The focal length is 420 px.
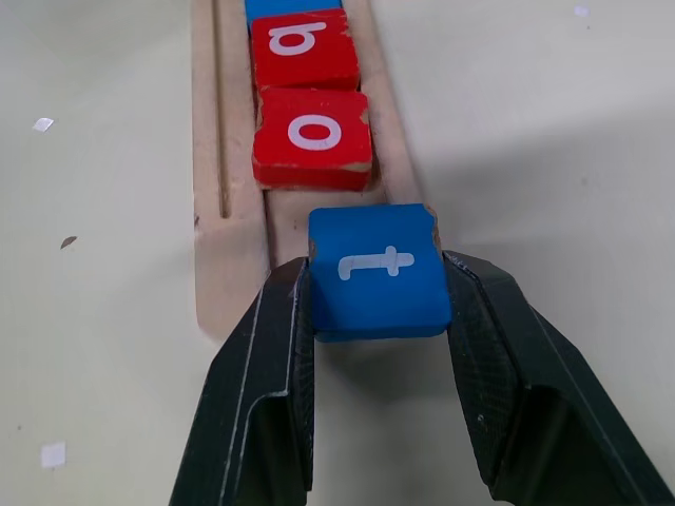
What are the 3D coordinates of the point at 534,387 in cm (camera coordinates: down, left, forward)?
(1.9, -2.9, 5.8)

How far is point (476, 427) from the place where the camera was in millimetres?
73

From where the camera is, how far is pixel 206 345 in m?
0.10

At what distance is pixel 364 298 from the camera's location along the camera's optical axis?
0.09m

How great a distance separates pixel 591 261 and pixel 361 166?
0.07 m

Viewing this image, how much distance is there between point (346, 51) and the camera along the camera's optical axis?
0.14m

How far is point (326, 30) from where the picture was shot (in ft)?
0.46

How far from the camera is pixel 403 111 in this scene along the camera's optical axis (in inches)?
5.24

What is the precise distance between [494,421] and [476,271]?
28mm

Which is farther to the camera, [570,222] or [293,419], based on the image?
[570,222]

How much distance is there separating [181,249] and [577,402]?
0.10 meters

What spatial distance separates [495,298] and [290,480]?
0.04 metres

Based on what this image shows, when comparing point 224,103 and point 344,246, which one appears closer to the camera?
point 344,246

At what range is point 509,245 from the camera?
0.11 meters

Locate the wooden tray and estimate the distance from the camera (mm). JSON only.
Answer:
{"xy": [234, 227], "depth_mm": 115}

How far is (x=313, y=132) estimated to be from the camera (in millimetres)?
118

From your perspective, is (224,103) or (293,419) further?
(224,103)

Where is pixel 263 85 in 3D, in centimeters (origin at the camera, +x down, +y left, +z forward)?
(-5.2, 2.1, 12.8)
